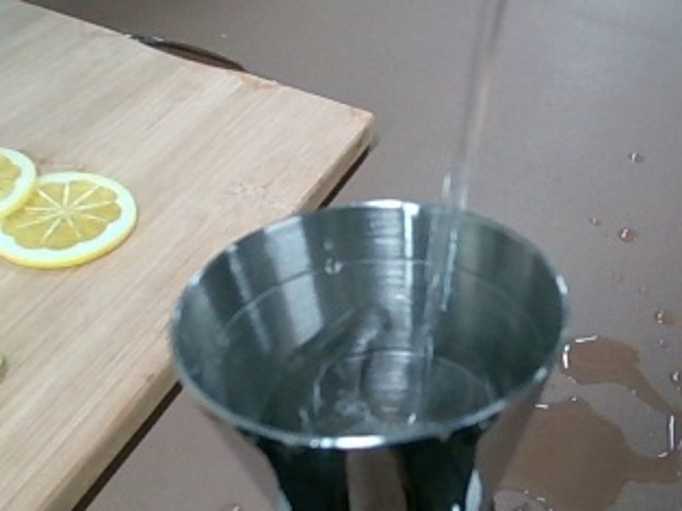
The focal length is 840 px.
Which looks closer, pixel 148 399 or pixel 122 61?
pixel 148 399

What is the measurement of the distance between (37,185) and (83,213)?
29mm

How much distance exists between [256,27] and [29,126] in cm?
18.4

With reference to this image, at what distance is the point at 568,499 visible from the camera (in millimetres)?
310

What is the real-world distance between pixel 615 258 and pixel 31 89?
0.310 m

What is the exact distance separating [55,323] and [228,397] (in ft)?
0.766

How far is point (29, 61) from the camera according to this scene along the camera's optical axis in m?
0.467

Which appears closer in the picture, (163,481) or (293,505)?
(293,505)

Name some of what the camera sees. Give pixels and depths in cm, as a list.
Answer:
- steel jigger (369, 343): 13.1 cm

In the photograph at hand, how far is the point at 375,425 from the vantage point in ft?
0.424

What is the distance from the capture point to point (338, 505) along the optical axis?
9.8 cm

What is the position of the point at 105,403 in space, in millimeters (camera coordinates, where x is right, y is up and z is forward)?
(-81, -51, 307)

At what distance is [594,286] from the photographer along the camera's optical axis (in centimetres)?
39.7

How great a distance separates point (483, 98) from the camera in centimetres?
51.5

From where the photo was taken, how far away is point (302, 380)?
0.423ft

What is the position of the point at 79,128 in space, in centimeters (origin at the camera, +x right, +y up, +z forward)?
(-12.5, 6.2, 42.5)

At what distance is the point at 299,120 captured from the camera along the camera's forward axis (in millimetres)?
447

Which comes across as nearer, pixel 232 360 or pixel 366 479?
pixel 366 479
